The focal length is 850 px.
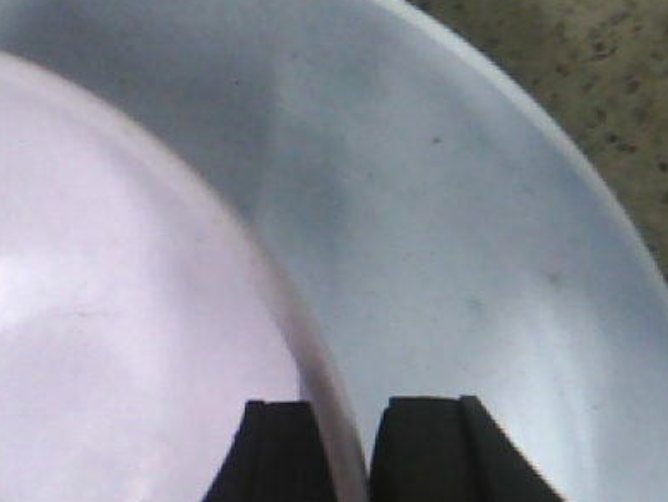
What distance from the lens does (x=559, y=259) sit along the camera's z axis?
0.494ft

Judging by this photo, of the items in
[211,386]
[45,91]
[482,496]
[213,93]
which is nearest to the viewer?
[482,496]

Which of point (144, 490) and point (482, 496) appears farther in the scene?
point (144, 490)

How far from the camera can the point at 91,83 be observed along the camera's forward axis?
0.176 metres

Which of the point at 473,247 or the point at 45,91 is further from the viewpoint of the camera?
the point at 473,247

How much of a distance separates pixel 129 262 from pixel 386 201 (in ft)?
0.165

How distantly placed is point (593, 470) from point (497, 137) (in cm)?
6.2

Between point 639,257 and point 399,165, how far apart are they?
0.156ft

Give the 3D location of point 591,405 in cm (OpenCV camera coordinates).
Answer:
(4.6, 2.8, 15.2)

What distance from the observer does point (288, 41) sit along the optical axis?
6.37 inches

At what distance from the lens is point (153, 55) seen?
0.563ft

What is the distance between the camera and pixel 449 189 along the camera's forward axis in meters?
0.160

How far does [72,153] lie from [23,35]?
2.07 inches

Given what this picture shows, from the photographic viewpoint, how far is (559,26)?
0.545 feet

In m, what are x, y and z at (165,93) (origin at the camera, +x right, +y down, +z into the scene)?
(-0.034, -0.032, 0.174)

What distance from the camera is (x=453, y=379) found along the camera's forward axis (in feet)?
0.537

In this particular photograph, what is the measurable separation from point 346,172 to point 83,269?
5.3 cm

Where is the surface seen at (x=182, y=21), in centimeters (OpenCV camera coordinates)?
(-2.9, -4.5, 16.7)

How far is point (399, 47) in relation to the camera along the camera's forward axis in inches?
6.04

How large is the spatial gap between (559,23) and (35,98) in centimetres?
10.0

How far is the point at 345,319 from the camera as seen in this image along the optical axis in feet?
0.555

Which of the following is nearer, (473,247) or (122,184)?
(122,184)

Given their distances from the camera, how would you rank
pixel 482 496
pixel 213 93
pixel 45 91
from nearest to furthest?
pixel 482 496
pixel 45 91
pixel 213 93
